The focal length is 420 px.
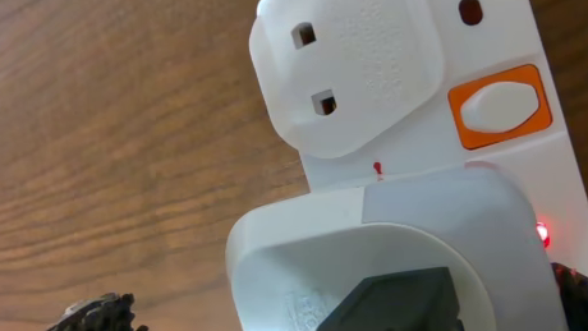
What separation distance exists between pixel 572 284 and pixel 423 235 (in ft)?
0.126

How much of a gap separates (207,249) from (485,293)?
12.0 cm

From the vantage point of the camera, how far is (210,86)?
156 millimetres

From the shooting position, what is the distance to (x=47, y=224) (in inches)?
8.23

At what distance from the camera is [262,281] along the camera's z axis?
0.088 m

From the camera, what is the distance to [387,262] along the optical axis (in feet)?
0.240

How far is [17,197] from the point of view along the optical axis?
0.217 metres

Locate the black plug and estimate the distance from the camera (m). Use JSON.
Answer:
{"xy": [391, 320], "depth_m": 0.054}

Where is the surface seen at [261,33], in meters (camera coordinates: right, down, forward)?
(-0.009, -0.035, 0.111)

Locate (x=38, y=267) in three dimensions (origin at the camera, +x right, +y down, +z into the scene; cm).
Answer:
(-13.0, 5.2, 21.7)

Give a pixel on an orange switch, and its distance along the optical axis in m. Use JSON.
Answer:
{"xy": [499, 106], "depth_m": 0.094}

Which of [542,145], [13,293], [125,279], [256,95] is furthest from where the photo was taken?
[13,293]

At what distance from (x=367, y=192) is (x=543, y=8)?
0.075 meters

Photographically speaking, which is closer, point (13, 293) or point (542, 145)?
point (542, 145)

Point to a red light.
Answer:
(541, 234)

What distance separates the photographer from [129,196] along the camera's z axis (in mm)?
182

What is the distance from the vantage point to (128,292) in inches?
7.50

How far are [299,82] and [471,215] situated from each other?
5.6 cm

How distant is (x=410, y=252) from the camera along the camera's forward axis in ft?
0.234

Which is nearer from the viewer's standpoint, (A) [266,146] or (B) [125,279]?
(A) [266,146]
